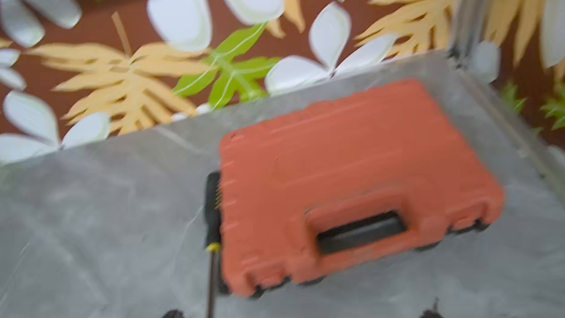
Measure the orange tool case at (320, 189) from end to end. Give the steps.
True size: about 26.0 cm
Edge pixels: (222, 219), (468, 146)
Size in pixels = sqrt((468 - 222)^2 + (219 - 146)^2) = 257 px
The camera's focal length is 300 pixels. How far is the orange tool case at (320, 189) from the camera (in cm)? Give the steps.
Depth = focal length * true size / size in pixels = 300 * 26.0 / 257 = 30.4 cm
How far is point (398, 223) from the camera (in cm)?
30.2
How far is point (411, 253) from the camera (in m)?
0.311
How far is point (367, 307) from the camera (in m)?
0.287
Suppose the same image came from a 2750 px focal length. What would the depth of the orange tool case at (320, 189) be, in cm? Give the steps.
Depth = focal length * true size / size in pixels = 2750 * 26.0 / 257 = 278.2 cm
